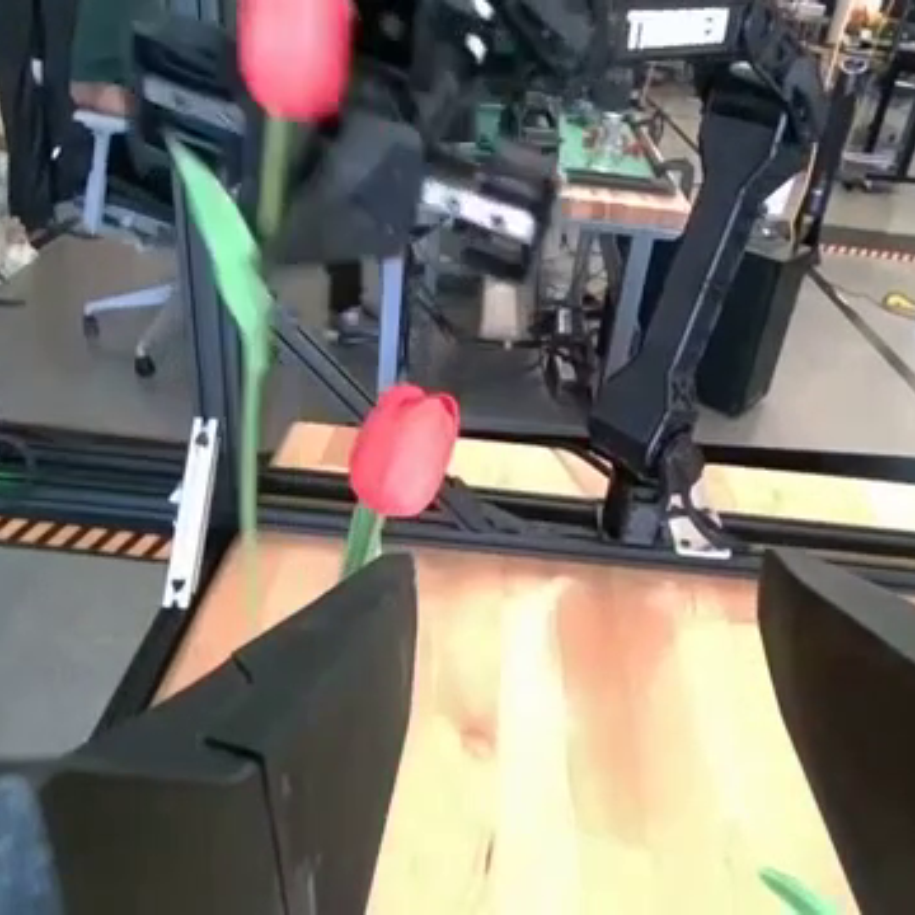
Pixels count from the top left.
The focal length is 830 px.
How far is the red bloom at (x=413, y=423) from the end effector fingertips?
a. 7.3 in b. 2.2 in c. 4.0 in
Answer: a
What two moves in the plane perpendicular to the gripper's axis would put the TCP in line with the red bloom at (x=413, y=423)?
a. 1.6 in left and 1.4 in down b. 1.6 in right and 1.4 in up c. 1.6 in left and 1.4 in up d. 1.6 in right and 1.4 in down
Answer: a
